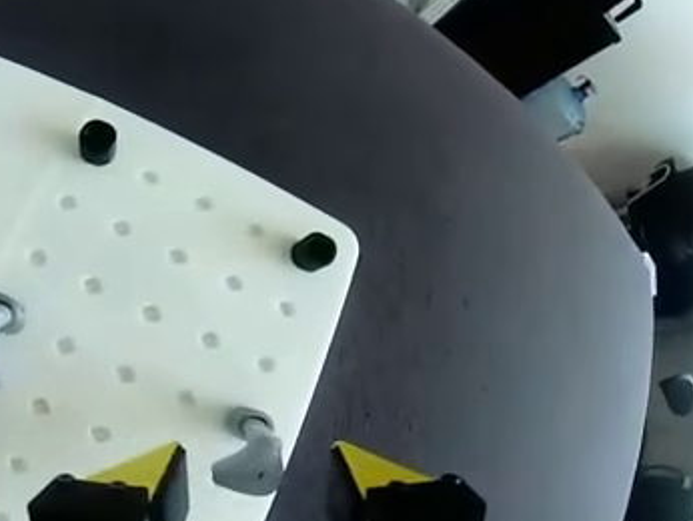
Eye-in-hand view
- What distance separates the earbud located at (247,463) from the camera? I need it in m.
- 0.090 meters
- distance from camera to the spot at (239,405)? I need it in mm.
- 125 millimeters
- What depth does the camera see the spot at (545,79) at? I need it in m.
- 1.263 meters
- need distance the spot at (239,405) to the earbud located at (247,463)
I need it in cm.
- 3.7 centimeters
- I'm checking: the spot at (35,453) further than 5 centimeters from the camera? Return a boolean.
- True
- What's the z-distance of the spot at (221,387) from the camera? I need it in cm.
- 12.3 centimeters
